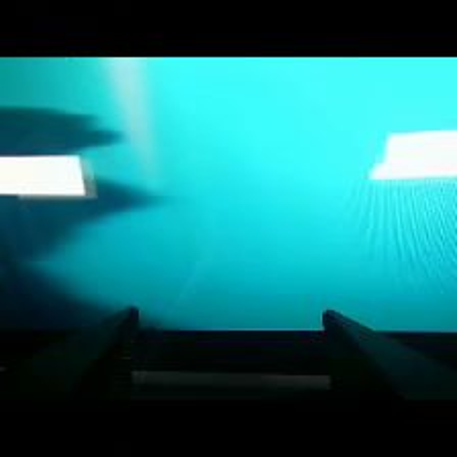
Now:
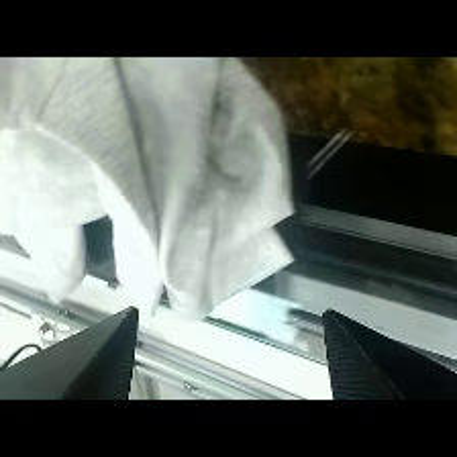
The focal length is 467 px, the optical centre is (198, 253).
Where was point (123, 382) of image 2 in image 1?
on the gripper
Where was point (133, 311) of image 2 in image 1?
on the gripper
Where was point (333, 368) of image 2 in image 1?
on the gripper
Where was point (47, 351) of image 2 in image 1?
on the gripper
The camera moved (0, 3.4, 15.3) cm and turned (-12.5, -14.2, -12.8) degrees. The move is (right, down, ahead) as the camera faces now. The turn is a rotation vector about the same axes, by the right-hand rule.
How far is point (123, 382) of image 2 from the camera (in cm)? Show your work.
In image 1: it moves with the camera, so can't triangulate
Depth ≈ 15.4 cm
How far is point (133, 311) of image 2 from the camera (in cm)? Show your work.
In image 1: it moves with the camera, so can't triangulate
Depth ≈ 16.3 cm
